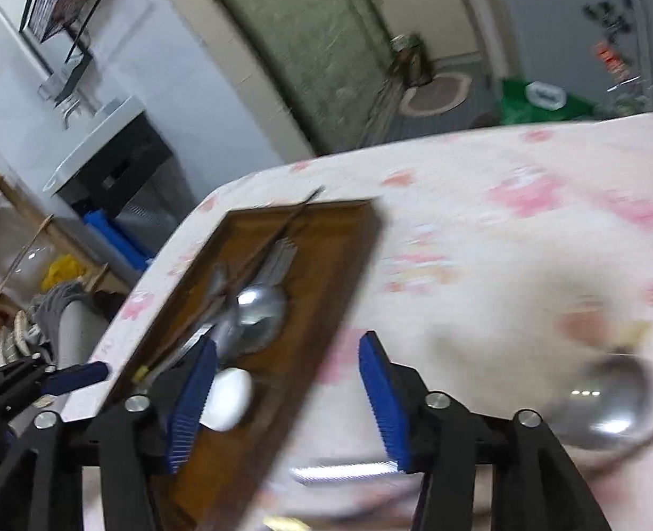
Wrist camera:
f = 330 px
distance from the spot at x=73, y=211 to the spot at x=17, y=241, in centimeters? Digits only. 43.4
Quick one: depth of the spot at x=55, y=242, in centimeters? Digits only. 96.8
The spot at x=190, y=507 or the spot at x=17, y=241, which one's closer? spot at x=190, y=507
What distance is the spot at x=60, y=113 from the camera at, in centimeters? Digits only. 86.6
